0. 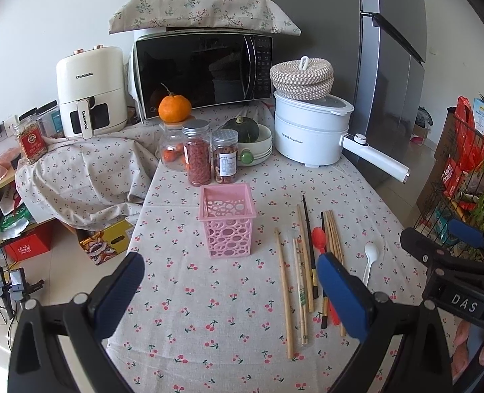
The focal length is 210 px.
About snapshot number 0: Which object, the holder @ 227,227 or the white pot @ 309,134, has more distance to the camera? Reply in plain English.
Of the holder @ 227,227 and the white pot @ 309,134, the camera is farther from the white pot.
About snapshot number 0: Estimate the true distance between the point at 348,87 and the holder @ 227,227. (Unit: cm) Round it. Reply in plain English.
A string stretched from the point at 348,87 to the holder @ 227,227 would measure 64 cm.
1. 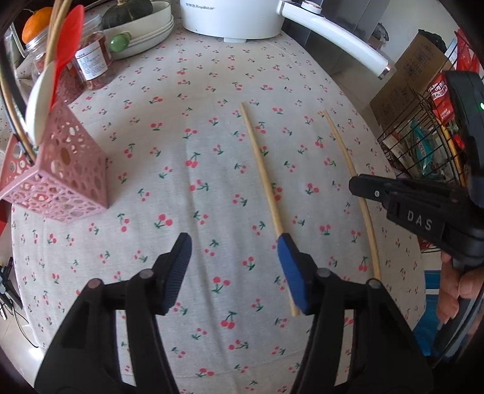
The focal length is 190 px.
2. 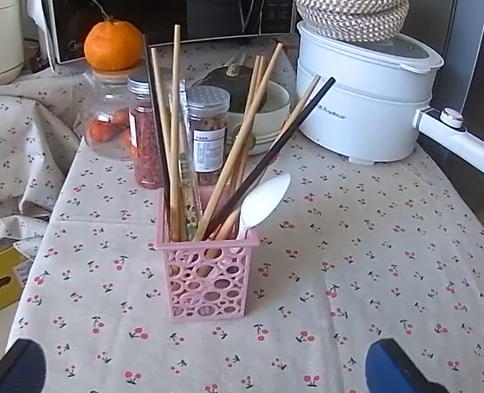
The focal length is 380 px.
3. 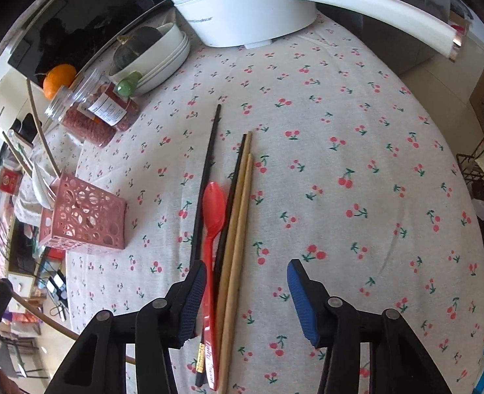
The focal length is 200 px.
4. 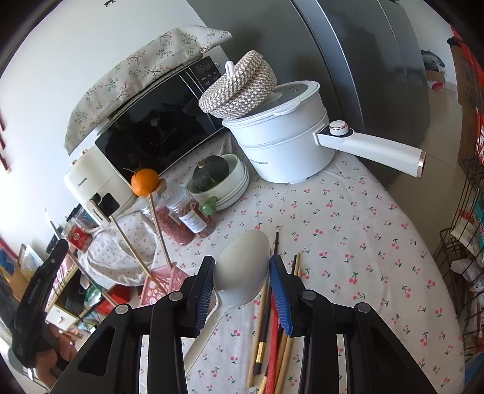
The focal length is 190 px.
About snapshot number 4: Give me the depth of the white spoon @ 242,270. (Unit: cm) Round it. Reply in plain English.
From where the picture was taken, the white spoon @ 242,270 is about 11 cm away.
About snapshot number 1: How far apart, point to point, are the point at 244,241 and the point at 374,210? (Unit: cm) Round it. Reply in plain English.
The segment joining the point at 244,241 and the point at 374,210 has a length of 17 cm.
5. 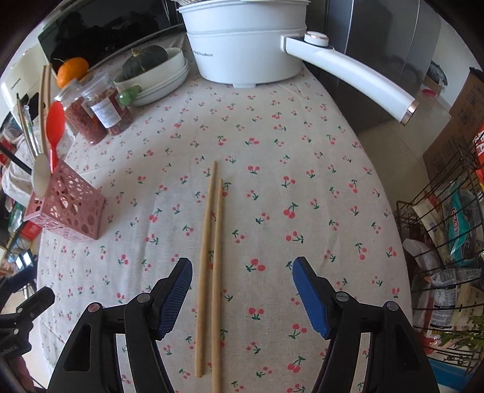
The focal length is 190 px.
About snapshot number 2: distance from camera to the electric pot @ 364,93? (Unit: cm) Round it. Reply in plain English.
The camera sees the electric pot @ 364,93 at a depth of 50 cm.
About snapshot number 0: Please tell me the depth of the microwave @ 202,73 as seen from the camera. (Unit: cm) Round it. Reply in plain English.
The picture puts the microwave @ 202,73 at a depth of 53 cm.
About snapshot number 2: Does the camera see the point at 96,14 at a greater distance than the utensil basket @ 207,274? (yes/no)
yes
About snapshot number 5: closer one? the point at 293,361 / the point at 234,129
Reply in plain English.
In the depth comparison of the point at 293,361 and the point at 234,129, the closer one is the point at 293,361.
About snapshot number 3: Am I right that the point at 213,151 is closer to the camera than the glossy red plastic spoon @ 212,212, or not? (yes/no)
no
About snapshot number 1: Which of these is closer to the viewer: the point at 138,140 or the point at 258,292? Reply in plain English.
Looking at the point at 138,140 and the point at 258,292, the camera sits closer to the point at 258,292.
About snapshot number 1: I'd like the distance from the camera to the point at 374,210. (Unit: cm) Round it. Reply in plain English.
In camera coordinates, the point at 374,210 has a depth of 18 cm.
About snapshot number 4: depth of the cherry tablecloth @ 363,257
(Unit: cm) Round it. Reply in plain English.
Relative to the camera, the cherry tablecloth @ 363,257 sits at a depth of 23 cm.
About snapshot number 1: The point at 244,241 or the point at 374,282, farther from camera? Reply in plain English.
Out of the point at 244,241 and the point at 374,282, the one further from the camera is the point at 244,241.
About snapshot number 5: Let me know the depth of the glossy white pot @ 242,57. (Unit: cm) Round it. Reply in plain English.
In camera coordinates, the glossy white pot @ 242,57 has a depth of 22 cm.
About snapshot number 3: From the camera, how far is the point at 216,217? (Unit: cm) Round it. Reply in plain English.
The range from the camera to the point at 216,217 is 17 cm.
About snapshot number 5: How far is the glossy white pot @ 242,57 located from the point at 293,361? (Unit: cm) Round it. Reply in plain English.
The point at 293,361 lies at a distance from the glossy white pot @ 242,57 of about 39 cm.
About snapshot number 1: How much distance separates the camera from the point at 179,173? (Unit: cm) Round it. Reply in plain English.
Measured from the camera, the point at 179,173 is 17 cm away.
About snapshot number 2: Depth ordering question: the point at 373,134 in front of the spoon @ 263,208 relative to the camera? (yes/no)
no
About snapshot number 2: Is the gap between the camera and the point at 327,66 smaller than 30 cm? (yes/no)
no
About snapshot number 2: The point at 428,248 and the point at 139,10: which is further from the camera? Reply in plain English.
Of the point at 428,248 and the point at 139,10, the one sitting further away is the point at 139,10.
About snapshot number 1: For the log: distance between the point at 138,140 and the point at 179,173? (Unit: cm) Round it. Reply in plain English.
The point at 138,140 and the point at 179,173 are 7 cm apart.
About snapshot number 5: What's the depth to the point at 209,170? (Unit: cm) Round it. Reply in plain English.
The distance from the camera to the point at 209,170 comes out to 22 cm.
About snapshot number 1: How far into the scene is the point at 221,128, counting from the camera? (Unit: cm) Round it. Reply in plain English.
The camera sees the point at 221,128 at a depth of 20 cm.
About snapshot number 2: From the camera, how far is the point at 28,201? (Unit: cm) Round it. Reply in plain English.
From the lens, the point at 28,201 is about 61 cm away.
